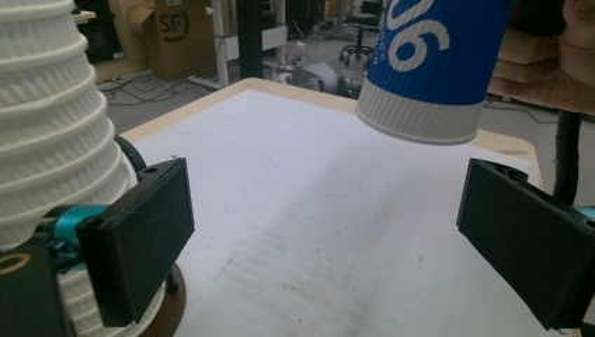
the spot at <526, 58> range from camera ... 21.6 centimetres
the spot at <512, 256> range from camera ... 7.8 centimetres
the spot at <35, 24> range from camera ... 10.8 centimetres
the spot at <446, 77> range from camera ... 15.5 centimetres
